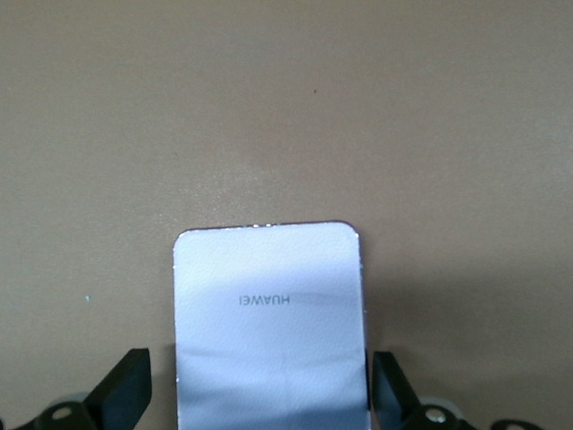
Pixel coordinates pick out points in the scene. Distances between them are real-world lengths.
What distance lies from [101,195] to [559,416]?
0.22m

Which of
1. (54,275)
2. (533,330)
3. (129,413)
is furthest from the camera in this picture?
(54,275)

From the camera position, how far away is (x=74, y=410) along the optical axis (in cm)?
10.6

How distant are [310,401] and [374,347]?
0.04 m

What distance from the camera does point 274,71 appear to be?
0.581 ft

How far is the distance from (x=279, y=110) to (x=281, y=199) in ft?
0.14

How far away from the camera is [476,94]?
16.7 cm

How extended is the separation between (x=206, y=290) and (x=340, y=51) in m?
0.12

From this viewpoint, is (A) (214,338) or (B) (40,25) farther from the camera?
(B) (40,25)

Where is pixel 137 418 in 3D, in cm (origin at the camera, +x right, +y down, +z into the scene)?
(-5.4, 7.4, 13.6)

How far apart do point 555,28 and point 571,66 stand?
0.02m

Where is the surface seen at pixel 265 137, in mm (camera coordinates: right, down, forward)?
(-9, -35, 173)

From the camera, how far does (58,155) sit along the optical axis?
0.598 feet

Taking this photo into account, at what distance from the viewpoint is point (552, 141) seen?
0.529 feet

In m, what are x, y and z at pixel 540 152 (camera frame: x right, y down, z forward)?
(0.109, -0.027, 0.161)

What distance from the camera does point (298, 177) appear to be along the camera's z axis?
16.9 cm

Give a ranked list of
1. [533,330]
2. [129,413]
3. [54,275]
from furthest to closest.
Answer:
1. [54,275]
2. [533,330]
3. [129,413]

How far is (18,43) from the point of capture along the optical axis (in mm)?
193

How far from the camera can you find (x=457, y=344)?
0.505ft

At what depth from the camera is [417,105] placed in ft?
0.55

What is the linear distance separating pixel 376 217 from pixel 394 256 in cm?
1.8

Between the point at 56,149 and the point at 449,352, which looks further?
the point at 56,149

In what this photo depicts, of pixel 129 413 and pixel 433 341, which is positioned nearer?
pixel 129 413
